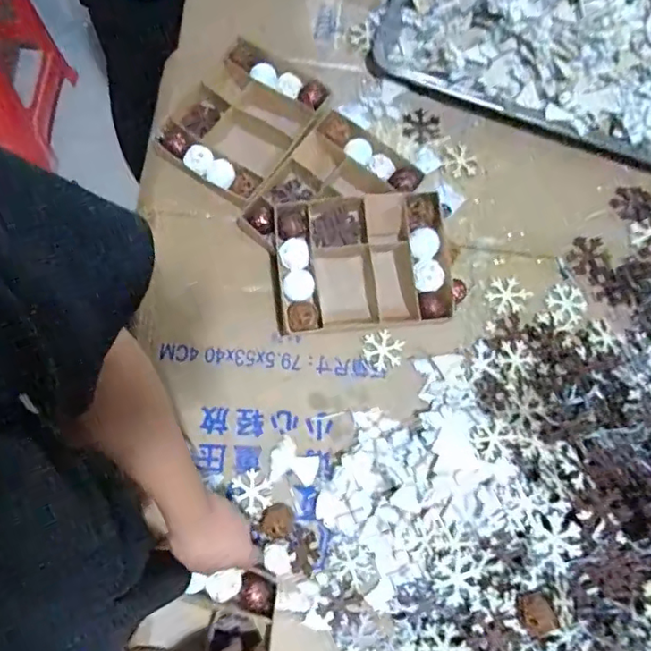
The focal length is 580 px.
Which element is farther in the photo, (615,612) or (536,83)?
(536,83)

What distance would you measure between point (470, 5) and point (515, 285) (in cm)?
39.7

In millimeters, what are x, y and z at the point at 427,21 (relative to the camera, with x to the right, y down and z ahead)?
(139, -435, 899)

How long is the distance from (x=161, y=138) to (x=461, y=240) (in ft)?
1.413

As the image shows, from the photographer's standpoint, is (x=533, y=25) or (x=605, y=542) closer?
(x=605, y=542)

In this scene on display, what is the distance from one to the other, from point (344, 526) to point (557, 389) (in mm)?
309

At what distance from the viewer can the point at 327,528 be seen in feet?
2.306

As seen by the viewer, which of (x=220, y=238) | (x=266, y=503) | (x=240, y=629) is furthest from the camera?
(x=220, y=238)

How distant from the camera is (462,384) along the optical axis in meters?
0.772

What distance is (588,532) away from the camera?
2.269ft

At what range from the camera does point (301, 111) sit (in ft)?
2.678

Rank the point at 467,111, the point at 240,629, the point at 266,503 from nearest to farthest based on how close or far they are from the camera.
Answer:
1. the point at 240,629
2. the point at 266,503
3. the point at 467,111

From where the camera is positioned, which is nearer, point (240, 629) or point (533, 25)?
point (240, 629)

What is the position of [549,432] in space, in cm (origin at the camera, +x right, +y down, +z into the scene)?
(26.5, 13.2, 74.5)

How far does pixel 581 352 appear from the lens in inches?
31.81

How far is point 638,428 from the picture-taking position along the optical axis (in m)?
0.731

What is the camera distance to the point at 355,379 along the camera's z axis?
771mm

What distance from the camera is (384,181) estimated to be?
812 millimetres

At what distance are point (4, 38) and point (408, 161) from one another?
1.335 m

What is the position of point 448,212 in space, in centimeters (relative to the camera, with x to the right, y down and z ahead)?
(15.9, -15.0, 83.2)

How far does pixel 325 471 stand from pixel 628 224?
0.528m

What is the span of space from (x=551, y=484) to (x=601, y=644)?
6.86 inches

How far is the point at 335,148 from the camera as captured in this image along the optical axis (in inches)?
31.98
